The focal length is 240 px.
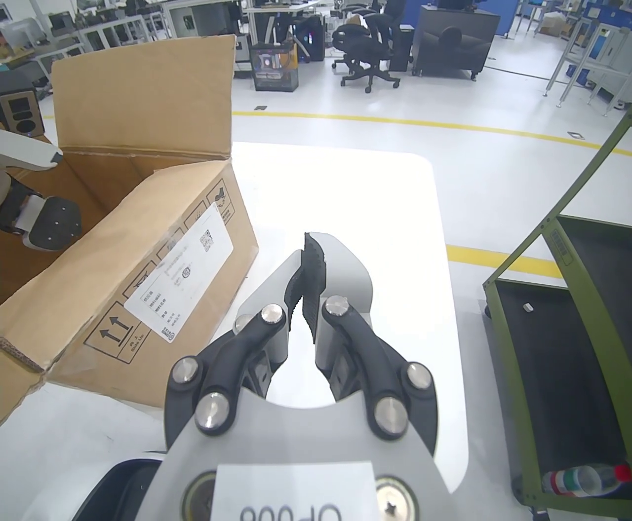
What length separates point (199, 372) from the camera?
70mm

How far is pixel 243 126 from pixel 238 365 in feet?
7.650

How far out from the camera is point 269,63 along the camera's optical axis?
7.819ft

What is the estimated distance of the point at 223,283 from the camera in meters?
0.301

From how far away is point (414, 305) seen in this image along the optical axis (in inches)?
12.27

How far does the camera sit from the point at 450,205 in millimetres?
1275

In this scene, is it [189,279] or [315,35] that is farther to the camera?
[315,35]

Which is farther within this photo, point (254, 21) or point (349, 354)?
point (254, 21)

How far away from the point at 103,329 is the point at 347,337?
184 millimetres

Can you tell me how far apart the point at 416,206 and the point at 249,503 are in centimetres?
46.2

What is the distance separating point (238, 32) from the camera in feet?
8.981

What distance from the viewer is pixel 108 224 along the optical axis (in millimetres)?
218

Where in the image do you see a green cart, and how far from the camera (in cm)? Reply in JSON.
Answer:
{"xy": [543, 354], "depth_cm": 67.9}

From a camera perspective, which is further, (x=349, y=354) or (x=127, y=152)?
(x=127, y=152)

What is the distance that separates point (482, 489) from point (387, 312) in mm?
753

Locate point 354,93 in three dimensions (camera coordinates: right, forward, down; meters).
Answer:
(0.496, 2.380, -1.664)

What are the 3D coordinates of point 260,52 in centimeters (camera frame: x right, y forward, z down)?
(-47.1, 234.5, -208.6)

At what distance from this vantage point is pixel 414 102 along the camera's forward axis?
217.4 centimetres
